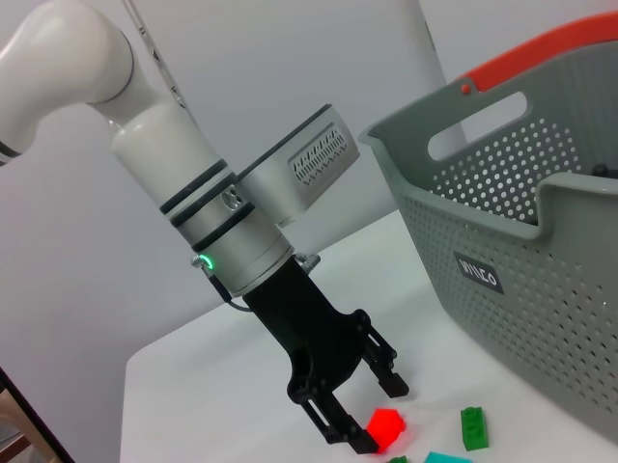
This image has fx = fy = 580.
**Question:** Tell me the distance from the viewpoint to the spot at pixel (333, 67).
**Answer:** 780 mm

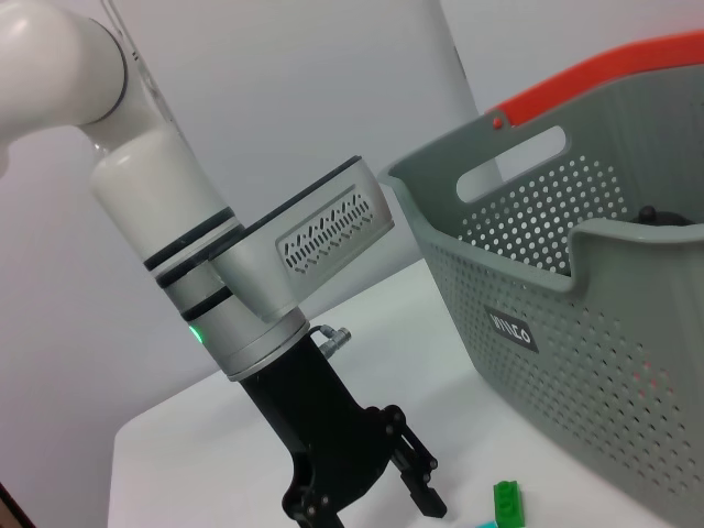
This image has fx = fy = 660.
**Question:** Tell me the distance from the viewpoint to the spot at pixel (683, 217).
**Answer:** 575 mm

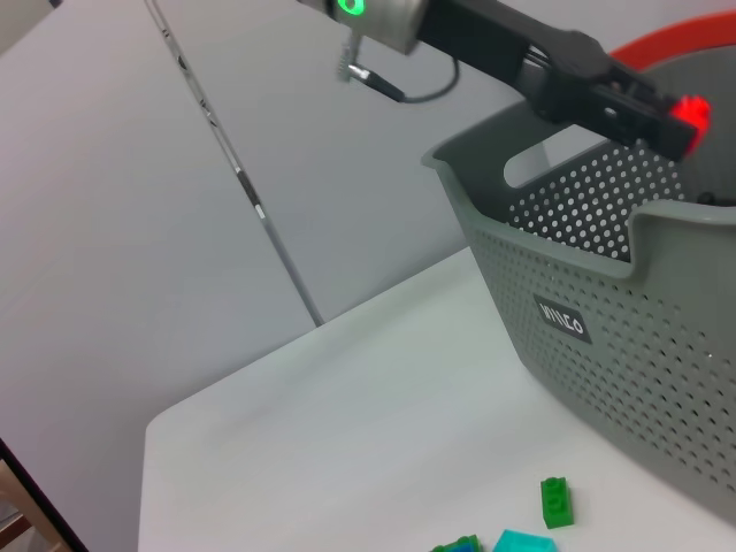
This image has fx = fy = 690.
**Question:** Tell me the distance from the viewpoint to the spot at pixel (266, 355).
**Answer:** 836 mm

